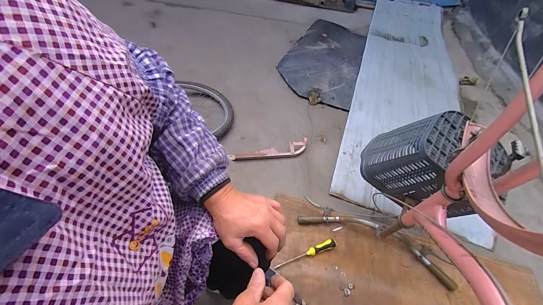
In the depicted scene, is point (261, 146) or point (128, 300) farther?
point (261, 146)

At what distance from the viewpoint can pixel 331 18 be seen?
6.856 feet

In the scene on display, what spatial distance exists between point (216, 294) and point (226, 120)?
0.780 meters

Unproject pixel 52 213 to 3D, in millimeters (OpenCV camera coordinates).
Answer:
(-127, 35, 133)

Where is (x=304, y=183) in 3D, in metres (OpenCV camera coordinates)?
(0.151, 0.139, 1.043)

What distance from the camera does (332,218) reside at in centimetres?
89.2

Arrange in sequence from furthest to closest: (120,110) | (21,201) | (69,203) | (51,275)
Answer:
(120,110), (69,203), (51,275), (21,201)

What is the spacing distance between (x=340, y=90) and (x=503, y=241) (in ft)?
3.483

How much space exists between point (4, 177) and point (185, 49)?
5.883ft

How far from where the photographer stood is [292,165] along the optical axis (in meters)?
1.098

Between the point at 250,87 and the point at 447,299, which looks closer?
the point at 447,299

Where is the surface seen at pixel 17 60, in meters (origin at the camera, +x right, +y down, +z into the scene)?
(-0.153, -0.056, 0.138)

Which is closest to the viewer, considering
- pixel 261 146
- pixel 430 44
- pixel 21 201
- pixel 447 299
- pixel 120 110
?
pixel 21 201

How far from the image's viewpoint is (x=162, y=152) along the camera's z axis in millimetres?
358

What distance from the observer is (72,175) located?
16.6cm

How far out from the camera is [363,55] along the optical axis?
5.801 feet

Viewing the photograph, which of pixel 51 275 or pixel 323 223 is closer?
pixel 51 275

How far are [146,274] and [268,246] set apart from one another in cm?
17.9

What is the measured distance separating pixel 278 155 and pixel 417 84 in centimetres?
115.8

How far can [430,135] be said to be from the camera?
0.594 meters

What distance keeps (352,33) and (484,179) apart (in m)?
1.939

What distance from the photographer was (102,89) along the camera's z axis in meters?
0.182

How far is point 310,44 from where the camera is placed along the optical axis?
177.8 cm
